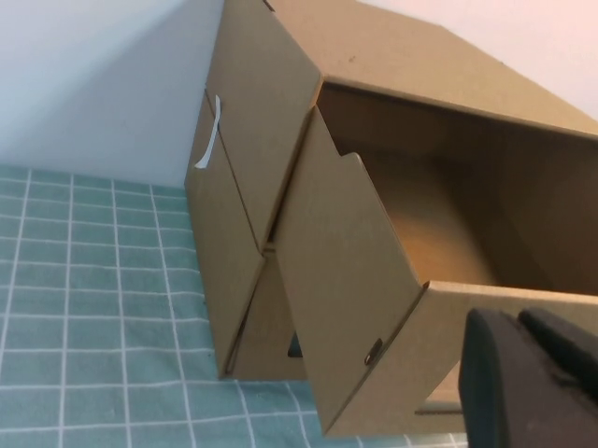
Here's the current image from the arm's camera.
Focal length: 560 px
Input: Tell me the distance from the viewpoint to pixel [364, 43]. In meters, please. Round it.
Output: 0.47 m
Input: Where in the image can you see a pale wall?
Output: [93, 75]
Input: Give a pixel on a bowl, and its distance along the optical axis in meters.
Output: bowl not visible
